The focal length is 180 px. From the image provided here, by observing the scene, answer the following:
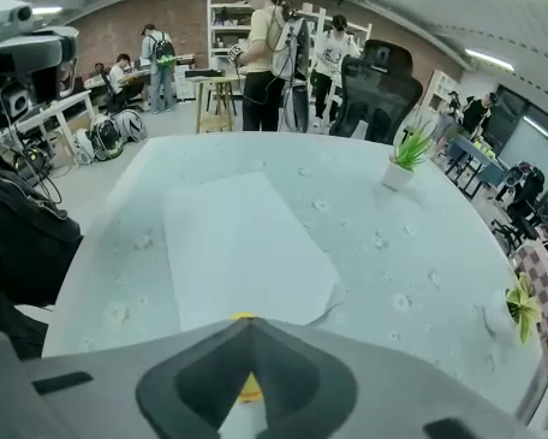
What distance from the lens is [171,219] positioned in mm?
196

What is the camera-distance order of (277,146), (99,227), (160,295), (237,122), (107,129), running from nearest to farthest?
(160,295) → (99,227) → (277,146) → (107,129) → (237,122)

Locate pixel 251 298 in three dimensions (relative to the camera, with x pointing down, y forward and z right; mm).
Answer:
(70, 150, -19)

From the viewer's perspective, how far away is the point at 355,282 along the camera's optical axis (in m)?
0.175

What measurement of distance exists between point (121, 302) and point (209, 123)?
6.615 feet

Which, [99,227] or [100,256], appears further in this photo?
[99,227]

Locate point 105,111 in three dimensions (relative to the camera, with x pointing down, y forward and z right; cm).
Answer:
(-254.7, 269.5, -369.2)

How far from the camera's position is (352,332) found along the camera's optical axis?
14.0cm

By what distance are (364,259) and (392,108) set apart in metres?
1.263

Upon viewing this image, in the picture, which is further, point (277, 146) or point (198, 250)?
point (277, 146)

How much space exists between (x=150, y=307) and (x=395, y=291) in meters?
0.248

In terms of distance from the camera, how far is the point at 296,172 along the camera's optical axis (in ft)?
0.959

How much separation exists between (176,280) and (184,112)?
393.3 centimetres

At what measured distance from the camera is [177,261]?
0.162 m

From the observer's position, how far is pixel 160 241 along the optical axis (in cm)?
17.5

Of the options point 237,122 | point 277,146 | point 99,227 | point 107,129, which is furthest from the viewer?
point 237,122

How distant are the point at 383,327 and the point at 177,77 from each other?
476.2cm

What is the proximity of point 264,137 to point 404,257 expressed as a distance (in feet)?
1.105

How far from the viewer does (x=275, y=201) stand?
239 millimetres

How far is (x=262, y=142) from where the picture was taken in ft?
1.176

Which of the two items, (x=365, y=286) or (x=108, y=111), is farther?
(x=108, y=111)

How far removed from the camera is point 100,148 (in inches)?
66.35

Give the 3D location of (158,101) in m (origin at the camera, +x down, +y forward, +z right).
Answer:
(-2.534, 2.958, -2.346)
